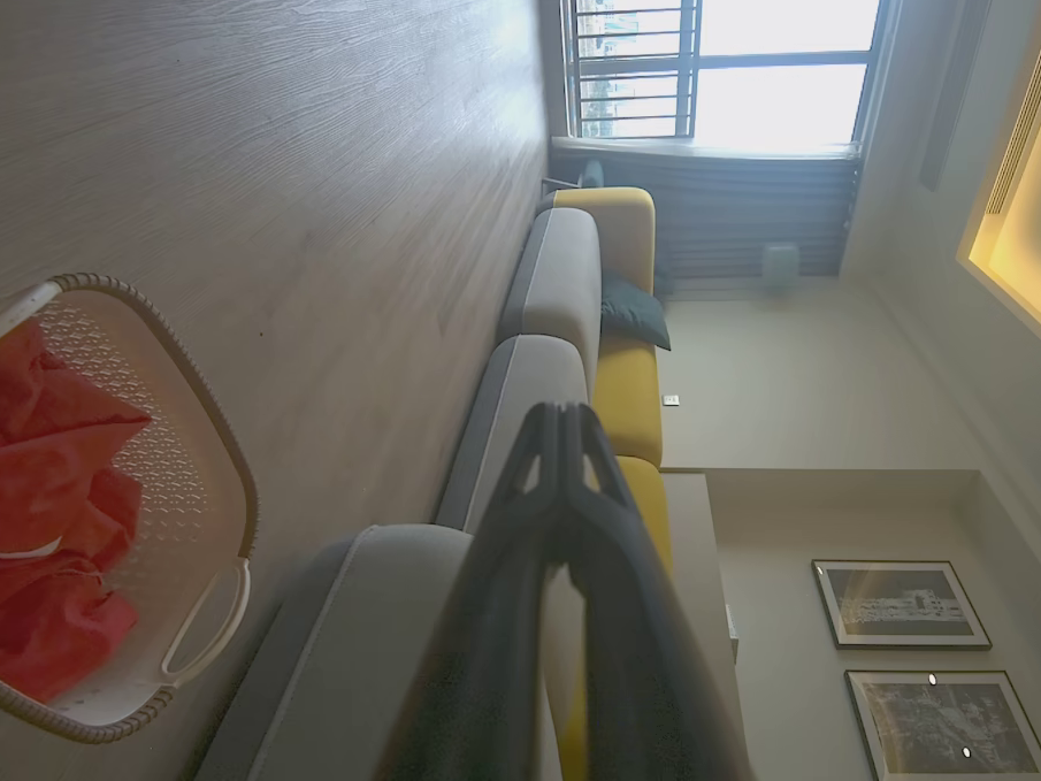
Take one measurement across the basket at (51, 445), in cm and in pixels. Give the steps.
Actual size ≈ 27.7 cm
Endpoints: (51, 280), (51, 732)
Size in the image = 732 − 280 = 452 px
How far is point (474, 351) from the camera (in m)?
1.780
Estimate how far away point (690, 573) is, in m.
2.091
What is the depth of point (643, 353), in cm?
270.4
